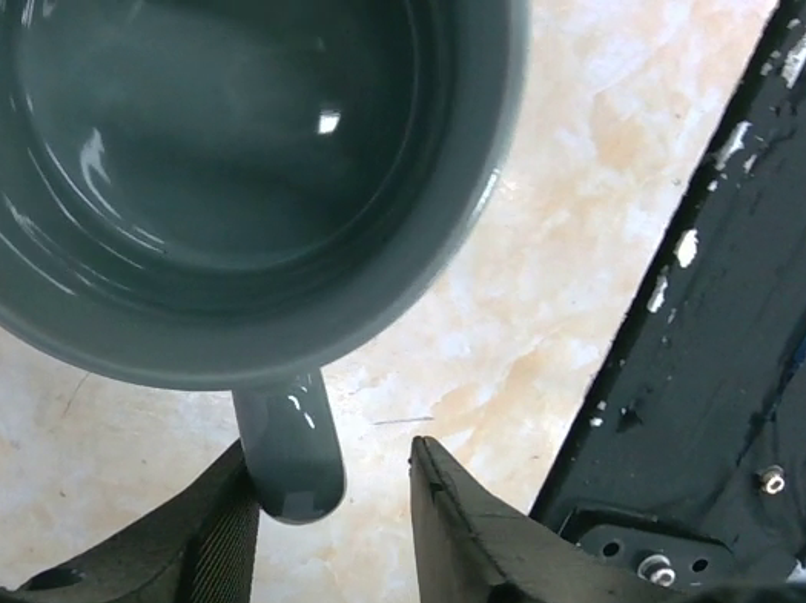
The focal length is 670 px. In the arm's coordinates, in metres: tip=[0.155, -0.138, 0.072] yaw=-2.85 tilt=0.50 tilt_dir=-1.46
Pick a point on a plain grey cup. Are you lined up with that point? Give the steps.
Plain grey cup: pixel (188, 175)
Where the gripper would land: (317, 355)
Error right in the image: about -0.033 m
Error up in the image: about 0.058 m
Image right, in the arm's axes = (cos(yaw), sin(yaw)) = (cos(-2.85), sin(-2.85)) = (-0.958, -0.287)
Image up, in the arm's axes = (-sin(yaw), cos(yaw)) = (0.287, -0.958)
Move = error right * image right + error up * image up = -0.033 * (-0.958, -0.287) + 0.058 * (0.287, -0.958) = (0.048, -0.046) m
Target = tip + move = (0.155, -0.138) + (0.048, -0.046) = (0.203, -0.184) m
Length of the move = sqrt(0.048^2 + (-0.046)^2) = 0.066 m
Lined up (within 0.02 m)? 0.066 >= 0.02, so no
